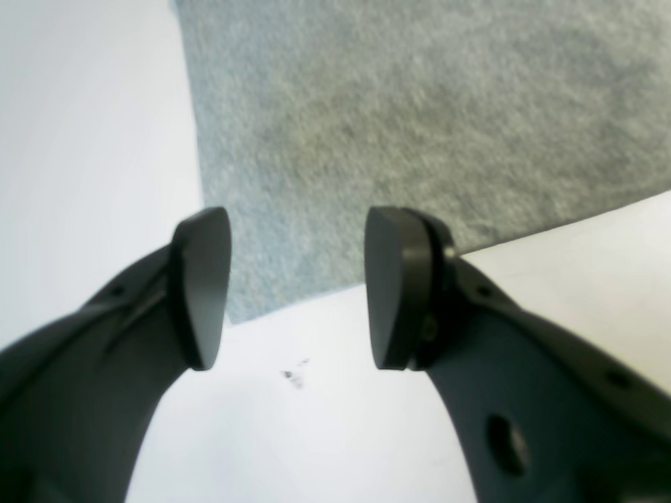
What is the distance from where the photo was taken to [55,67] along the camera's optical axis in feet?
1.16

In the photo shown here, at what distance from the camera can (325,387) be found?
0.20m

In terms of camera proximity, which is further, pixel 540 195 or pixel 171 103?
pixel 171 103

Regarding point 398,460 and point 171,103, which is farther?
point 171,103

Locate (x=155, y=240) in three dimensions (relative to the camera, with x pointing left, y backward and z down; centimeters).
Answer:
(12.5, -25.6, -0.7)

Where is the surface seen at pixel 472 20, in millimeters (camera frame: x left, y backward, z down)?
(-81, -232, -137)

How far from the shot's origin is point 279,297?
21.6 cm

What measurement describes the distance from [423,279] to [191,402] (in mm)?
184

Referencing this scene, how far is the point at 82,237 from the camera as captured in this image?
0.28 m

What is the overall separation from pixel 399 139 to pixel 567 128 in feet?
0.27

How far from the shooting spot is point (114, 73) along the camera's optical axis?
0.32 metres

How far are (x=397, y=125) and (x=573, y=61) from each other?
0.308ft

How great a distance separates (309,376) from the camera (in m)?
0.20

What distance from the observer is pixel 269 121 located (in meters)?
0.26

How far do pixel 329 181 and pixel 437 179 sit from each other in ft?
0.20

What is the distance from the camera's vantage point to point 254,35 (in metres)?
0.28
